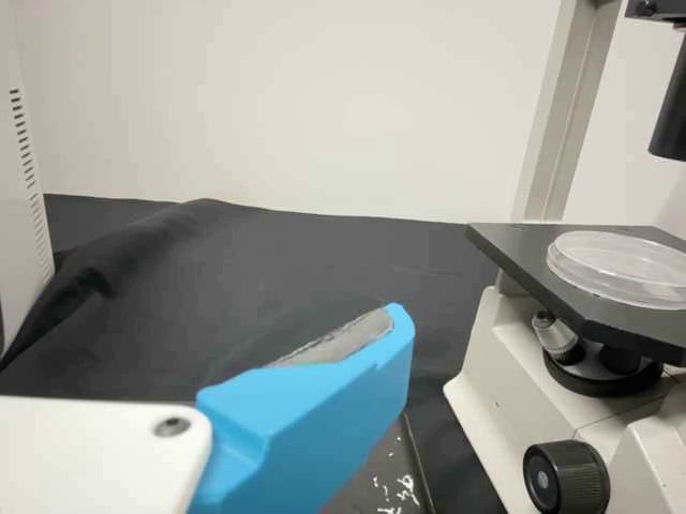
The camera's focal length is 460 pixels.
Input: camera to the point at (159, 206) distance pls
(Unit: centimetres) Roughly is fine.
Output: Approx. 104 cm.
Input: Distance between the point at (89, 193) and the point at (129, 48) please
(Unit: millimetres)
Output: Approx. 335 mm.
